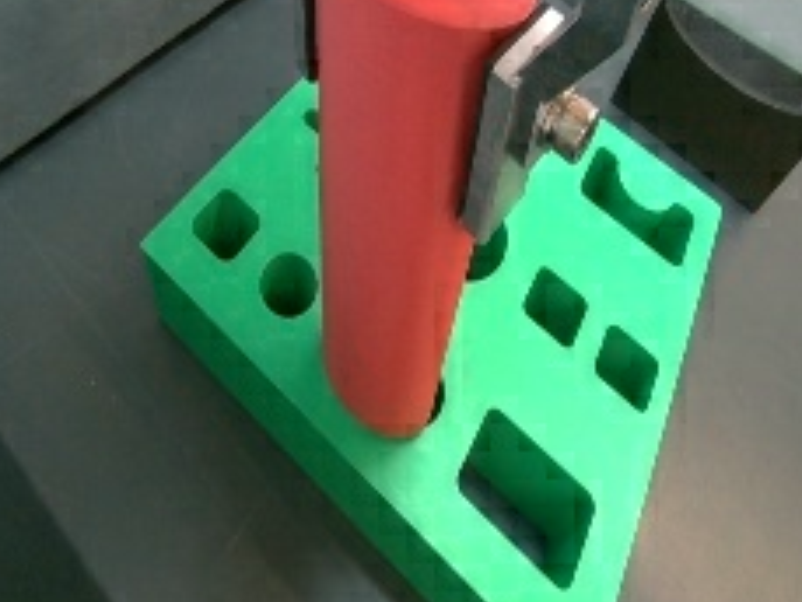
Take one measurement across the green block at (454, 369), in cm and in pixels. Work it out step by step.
Actual size ≈ 24.0 cm
Edge pixels: (327, 491), (664, 169)
Size in the image = √((664 - 327)² + (491 - 169)²) = 466 px
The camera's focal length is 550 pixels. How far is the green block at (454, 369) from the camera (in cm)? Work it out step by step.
Distance = focal length × actual size / size in the image = 550 × 24.0 / 466 = 28.3 cm
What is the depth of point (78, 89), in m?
0.344
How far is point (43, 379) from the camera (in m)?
0.269
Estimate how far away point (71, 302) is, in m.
0.290
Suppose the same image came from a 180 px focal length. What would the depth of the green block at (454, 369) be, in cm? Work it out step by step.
Distance = focal length × actual size / size in the image = 180 × 24.0 / 466 = 9.3 cm
